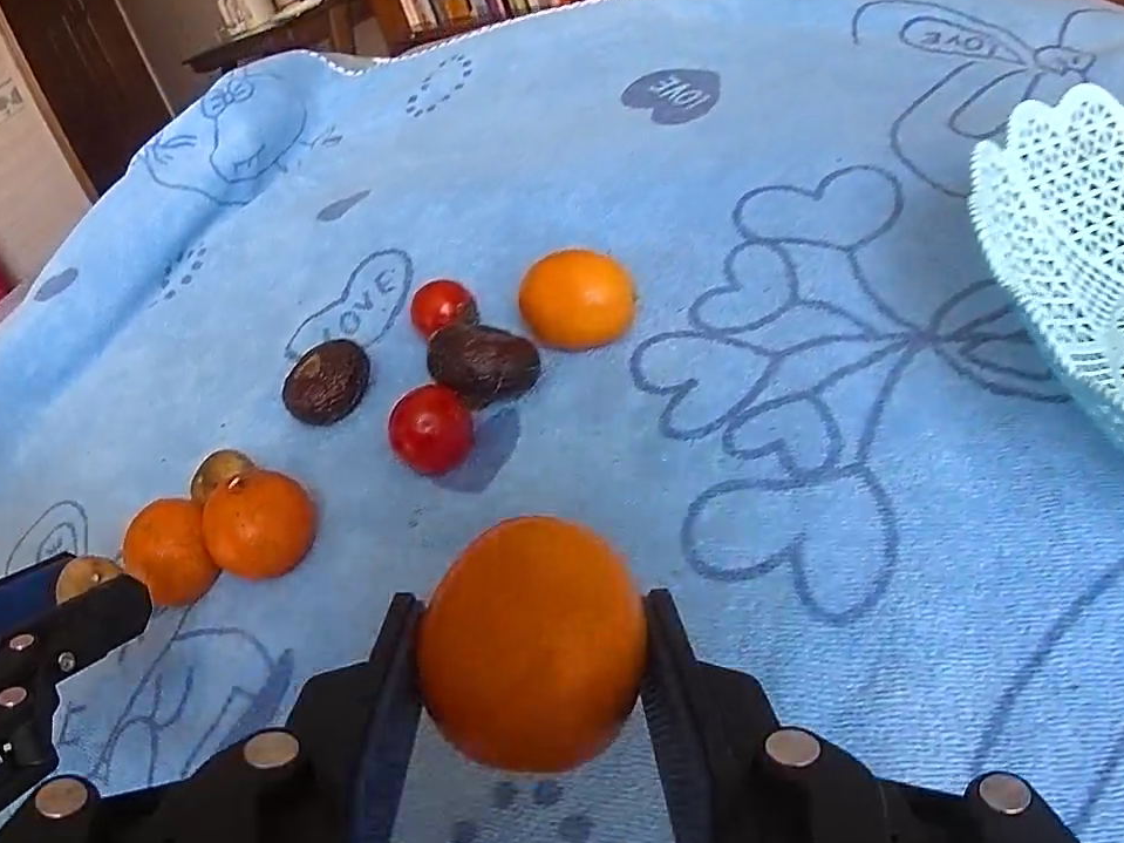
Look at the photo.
**With pixel rows counted downward from the top edge, which has the smaller row number, the small brown fruit near column 326, row 381 or the smooth orange fruit near column 535, row 636?**
The small brown fruit.

**If a divider were set up midway between the smooth orange fruit near column 535, row 636 and the small brown fruit near column 326, row 381, which compartment would the smooth orange fruit near column 535, row 636 end up in, from the camera's view: right or left?**
Right.

**If both were identical tools, which would look smaller to this wrist camera, the small brown fruit near column 326, row 381 or the smooth orange fruit near column 535, row 636?**
The small brown fruit.

**Cutting the photo along a vertical line between the smooth orange fruit near column 535, row 636 and the small brown fruit near column 326, row 381, which half, right or left, would the smooth orange fruit near column 535, row 636 end up in?**
Right.

